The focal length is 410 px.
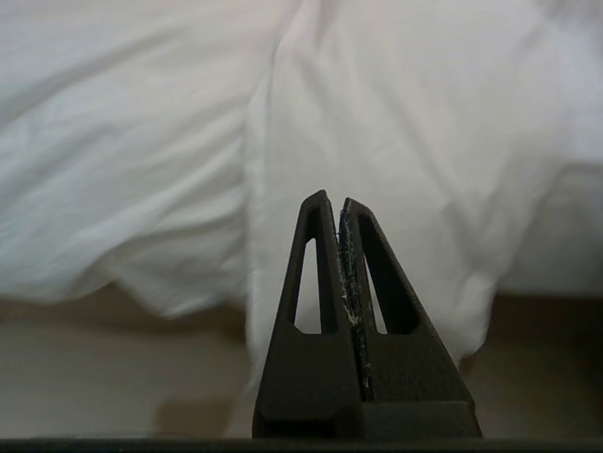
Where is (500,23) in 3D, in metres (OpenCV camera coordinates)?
(0.223, -0.226, 0.448)

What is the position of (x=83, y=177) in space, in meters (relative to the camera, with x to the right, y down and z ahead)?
(-0.273, -0.061, 0.513)

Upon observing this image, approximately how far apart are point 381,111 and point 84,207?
0.377m

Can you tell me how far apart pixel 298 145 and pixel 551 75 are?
0.277 meters

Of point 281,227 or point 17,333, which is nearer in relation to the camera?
point 281,227

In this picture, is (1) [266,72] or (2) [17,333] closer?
(1) [266,72]

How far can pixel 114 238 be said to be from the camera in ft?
1.632

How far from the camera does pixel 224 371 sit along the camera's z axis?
0.910 meters

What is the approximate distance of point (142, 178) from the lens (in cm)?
49.9

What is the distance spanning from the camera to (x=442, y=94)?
1.394ft

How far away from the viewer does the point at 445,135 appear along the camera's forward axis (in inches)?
16.41

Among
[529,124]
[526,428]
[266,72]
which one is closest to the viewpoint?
[529,124]

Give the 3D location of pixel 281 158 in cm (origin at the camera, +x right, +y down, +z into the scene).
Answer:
(-2.2, -7.6, 45.5)

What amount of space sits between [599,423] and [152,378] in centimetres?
93.4

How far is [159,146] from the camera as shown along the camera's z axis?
19.32 inches

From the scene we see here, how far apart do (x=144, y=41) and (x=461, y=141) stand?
0.436 m

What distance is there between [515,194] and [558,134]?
75 millimetres

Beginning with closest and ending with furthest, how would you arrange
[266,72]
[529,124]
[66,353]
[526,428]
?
[529,124] → [266,72] → [526,428] → [66,353]

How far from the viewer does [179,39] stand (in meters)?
0.558

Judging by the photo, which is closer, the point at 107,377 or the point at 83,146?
the point at 83,146

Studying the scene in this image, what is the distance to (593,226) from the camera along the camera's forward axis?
1.590 ft

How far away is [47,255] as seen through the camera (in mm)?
526

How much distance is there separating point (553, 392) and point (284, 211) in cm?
75.1
